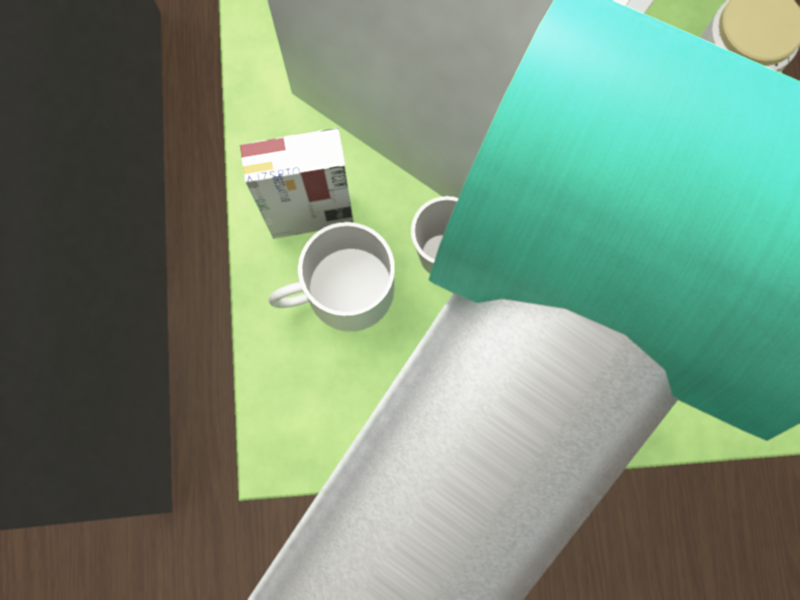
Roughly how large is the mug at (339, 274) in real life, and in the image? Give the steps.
Physical size ≈ 10.1 cm
Edge pixels: (323, 321), (357, 224)
Size in pixels = sqrt((357 - 323)^2 + (321 - 224)^2) = 103 px
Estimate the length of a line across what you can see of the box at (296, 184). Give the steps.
Physical size ≈ 8.7 cm
Edge pixels: (250, 192), (346, 176)
Size in pixels = sqrt((346 - 250)^2 + (192 - 176)^2) = 97 px
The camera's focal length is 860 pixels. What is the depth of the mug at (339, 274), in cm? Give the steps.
Depth = focal length * physical size / size in pixels = 860 * 10.1 / 103 = 84.3 cm
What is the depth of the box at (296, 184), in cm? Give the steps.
Depth = focal length * physical size / size in pixels = 860 * 8.7 / 97 = 77.1 cm
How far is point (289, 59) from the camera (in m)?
0.862
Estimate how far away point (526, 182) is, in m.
0.242
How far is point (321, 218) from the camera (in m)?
0.878
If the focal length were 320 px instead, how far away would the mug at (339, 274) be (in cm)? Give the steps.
Depth = focal length * physical size / size in pixels = 320 * 10.1 / 103 = 31.4 cm
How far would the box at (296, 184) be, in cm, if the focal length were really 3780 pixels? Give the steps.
Depth = focal length * physical size / size in pixels = 3780 * 8.7 / 97 = 339.0 cm
